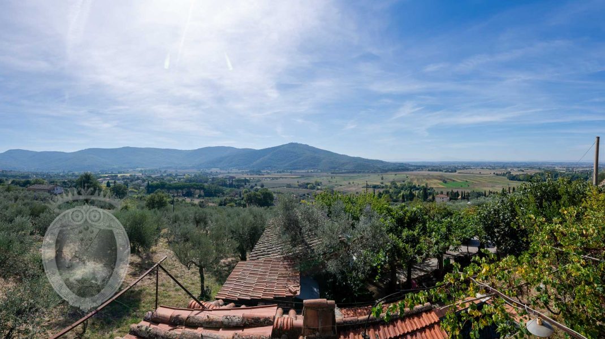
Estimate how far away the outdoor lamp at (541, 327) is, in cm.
295.7
